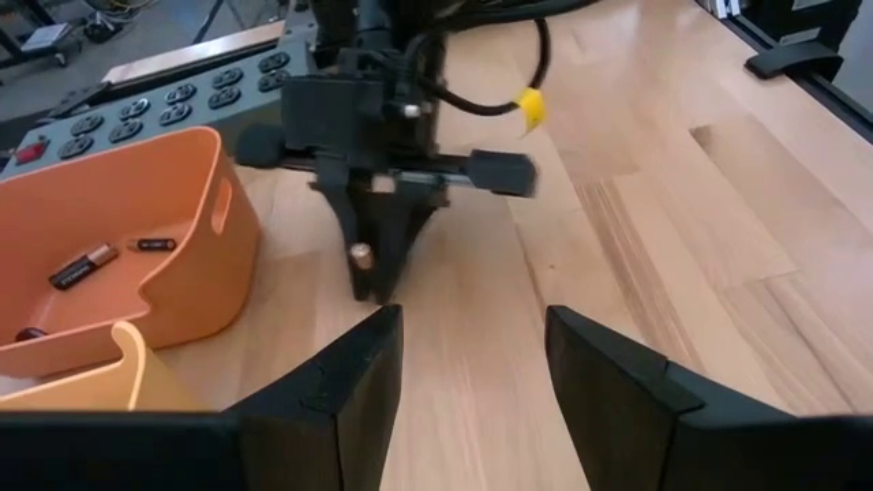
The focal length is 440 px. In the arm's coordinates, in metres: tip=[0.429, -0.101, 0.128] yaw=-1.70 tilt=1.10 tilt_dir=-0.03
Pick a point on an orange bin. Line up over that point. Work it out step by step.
Orange bin: pixel (83, 266)
Spot straight below the gripper: (521, 475)
Error right in the picture ≈ -0.325 m
Error up in the picture ≈ 0.168 m
Picture right, in the arm's axes = (cos(yaw), sin(yaw)) = (cos(-1.70), sin(-1.70)) = (-0.129, -0.992)
Picture up, in the arm's axes = (-sin(yaw), cos(yaw)) = (0.992, -0.129)
Move = error right · picture right + error up · picture up = -0.325 · (-0.129, -0.992) + 0.168 · (0.992, -0.129) = (0.209, 0.301) m
Goal = tip + move = (0.429, -0.101) + (0.209, 0.301) = (0.638, 0.200) m
Distance to move = √(0.209² + 0.301²) = 0.366 m
Lined up before the move (within 0.02 m)? 0.366 ≥ 0.02, so no
